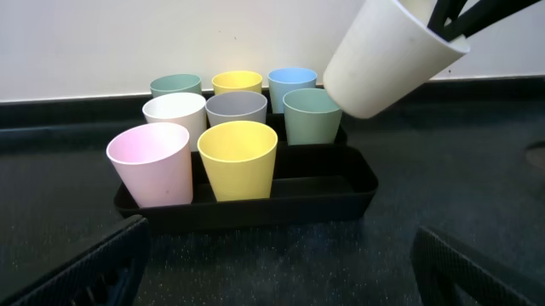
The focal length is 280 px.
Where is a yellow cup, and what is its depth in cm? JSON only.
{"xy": [237, 144], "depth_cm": 30.4}
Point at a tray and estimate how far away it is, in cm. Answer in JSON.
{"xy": [324, 182], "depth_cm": 34.2}
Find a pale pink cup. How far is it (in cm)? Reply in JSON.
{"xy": [148, 152], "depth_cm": 29.8}
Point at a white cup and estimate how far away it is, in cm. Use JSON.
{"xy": [176, 107], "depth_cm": 36.0}
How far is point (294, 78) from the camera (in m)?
0.455
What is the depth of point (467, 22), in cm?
18.2
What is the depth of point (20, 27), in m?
0.432
